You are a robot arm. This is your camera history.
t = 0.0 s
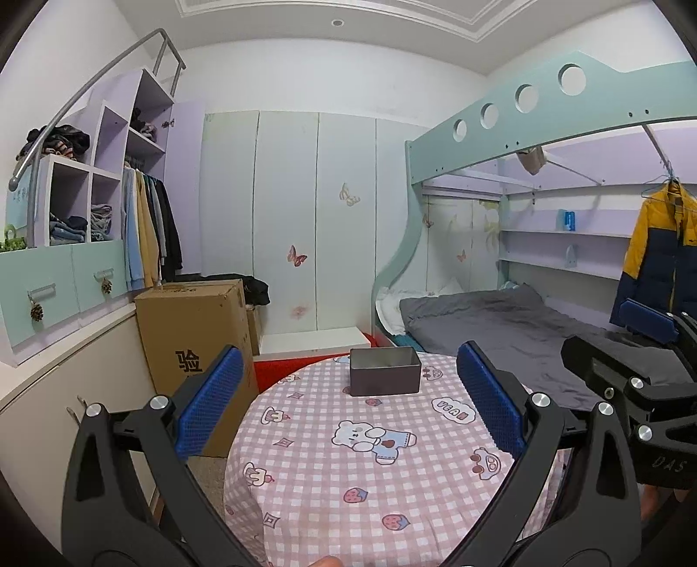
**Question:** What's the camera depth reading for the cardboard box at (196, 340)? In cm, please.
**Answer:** 89 cm

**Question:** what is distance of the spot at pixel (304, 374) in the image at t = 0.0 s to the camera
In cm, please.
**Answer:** 59 cm

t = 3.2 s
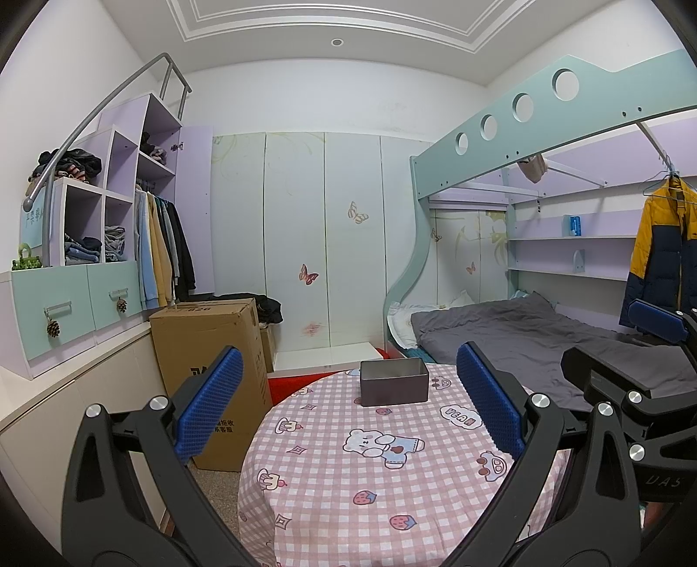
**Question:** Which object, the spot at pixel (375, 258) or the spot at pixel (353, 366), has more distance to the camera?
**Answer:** the spot at pixel (375, 258)

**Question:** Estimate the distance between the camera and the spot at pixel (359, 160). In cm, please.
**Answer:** 174 cm

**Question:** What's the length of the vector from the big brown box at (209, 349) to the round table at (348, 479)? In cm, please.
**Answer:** 83 cm

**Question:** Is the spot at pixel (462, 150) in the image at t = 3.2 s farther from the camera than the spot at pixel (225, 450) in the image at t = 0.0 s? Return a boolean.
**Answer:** true

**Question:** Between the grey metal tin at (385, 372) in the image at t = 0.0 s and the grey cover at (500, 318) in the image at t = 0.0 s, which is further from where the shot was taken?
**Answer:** the grey cover

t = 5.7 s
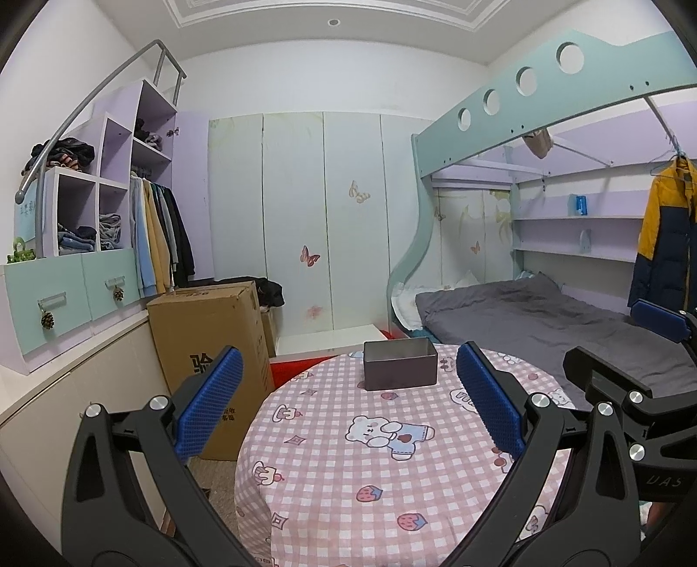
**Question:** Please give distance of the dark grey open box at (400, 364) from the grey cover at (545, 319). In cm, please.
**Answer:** 111 cm

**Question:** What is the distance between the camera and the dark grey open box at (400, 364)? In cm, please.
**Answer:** 47 cm

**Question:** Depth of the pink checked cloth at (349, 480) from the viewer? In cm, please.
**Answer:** 26 cm

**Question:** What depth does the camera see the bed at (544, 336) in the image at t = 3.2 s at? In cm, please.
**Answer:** 113 cm

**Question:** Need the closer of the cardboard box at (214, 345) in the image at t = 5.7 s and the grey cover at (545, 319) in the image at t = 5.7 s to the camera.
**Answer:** the cardboard box

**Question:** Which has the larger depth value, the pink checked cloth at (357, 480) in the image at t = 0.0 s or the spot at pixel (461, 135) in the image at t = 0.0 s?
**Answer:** the spot at pixel (461, 135) in the image at t = 0.0 s

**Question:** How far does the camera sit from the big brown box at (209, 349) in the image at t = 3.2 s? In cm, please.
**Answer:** 92 cm

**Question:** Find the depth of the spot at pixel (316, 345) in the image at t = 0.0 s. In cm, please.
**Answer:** 149 cm

